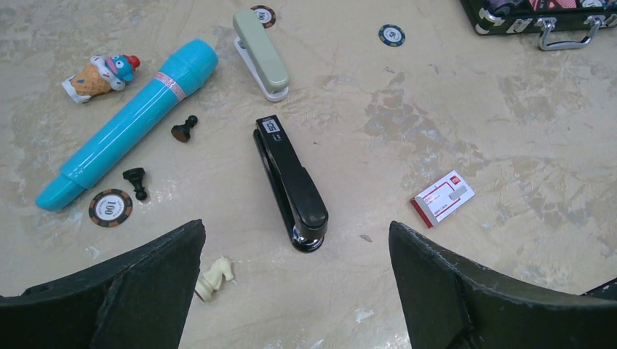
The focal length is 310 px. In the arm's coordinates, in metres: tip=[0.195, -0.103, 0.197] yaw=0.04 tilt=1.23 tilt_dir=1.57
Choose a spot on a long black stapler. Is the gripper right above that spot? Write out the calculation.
Long black stapler: pixel (291, 185)
Going straight down, the gripper lands at: (281, 269)
Offset right in the image ≈ 0.004 m
Offset up in the image ≈ 0.070 m
Image right, in the arm's axes = (cos(yaw), sin(yaw)) = (cos(0.04), sin(0.04)) = (0.999, 0.040)
Image up, in the arm's axes = (-sin(yaw), cos(yaw)) = (-0.040, 0.999)
Move = offset right × image right + offset up × image up = 0.004 × (0.999, 0.040) + 0.070 × (-0.040, 0.999) = (0.001, 0.070) m
Goal = tip + move = (0.195, -0.103) + (0.001, 0.070) = (0.196, -0.033) m
Distance to move = √(0.001² + 0.070²) = 0.070 m
Lined up (within 0.02 m)? 0.070 ≥ 0.02, so no
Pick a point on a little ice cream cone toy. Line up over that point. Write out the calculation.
Little ice cream cone toy: pixel (98, 75)
Going straight down, the gripper lands at: (281, 269)
Offset right in the image ≈ -0.205 m
Offset up in the image ≈ 0.192 m
Image right, in the arm's axes = (cos(yaw), sin(yaw)) = (cos(0.04), sin(0.04)) = (0.999, 0.040)
Image up, in the arm's axes = (-sin(yaw), cos(yaw)) = (-0.040, 0.999)
Move = offset right × image right + offset up × image up = -0.205 × (0.999, 0.040) + 0.192 × (-0.040, 0.999) = (-0.212, 0.184) m
Goal = tip + move = (0.195, -0.103) + (-0.212, 0.184) = (-0.017, 0.081) m
Distance to move = √((-0.212)² + 0.184²) = 0.281 m
Lined up before moving (within 0.02 m)? 0.281 ≥ 0.02, so no
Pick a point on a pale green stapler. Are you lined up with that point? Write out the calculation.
Pale green stapler: pixel (260, 52)
Going straight down, the gripper lands at: (281, 269)
Offset right in the image ≈ -0.036 m
Offset up in the image ≈ 0.234 m
Image right, in the arm's axes = (cos(yaw), sin(yaw)) = (cos(0.04), sin(0.04)) = (0.999, 0.040)
Image up, in the arm's axes = (-sin(yaw), cos(yaw)) = (-0.040, 0.999)
Move = offset right × image right + offset up × image up = -0.036 × (0.999, 0.040) + 0.234 × (-0.040, 0.999) = (-0.045, 0.232) m
Goal = tip + move = (0.195, -0.103) + (-0.045, 0.232) = (0.150, 0.129) m
Distance to move = √((-0.045)² + 0.232²) = 0.236 m
Lined up (within 0.02 m)? 0.236 ≥ 0.02, so no
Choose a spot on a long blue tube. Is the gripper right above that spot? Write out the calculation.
Long blue tube: pixel (131, 121)
Going straight down, the gripper lands at: (281, 269)
Offset right in the image ≈ -0.163 m
Offset up in the image ≈ 0.140 m
Image right, in the arm's axes = (cos(yaw), sin(yaw)) = (cos(0.04), sin(0.04)) = (0.999, 0.040)
Image up, in the arm's axes = (-sin(yaw), cos(yaw)) = (-0.040, 0.999)
Move = offset right × image right + offset up × image up = -0.163 × (0.999, 0.040) + 0.140 × (-0.040, 0.999) = (-0.168, 0.133) m
Goal = tip + move = (0.195, -0.103) + (-0.168, 0.133) = (0.027, 0.030) m
Distance to move = √((-0.168)² + 0.133²) = 0.214 m
Lined up (within 0.02 m)? 0.214 ≥ 0.02, so no
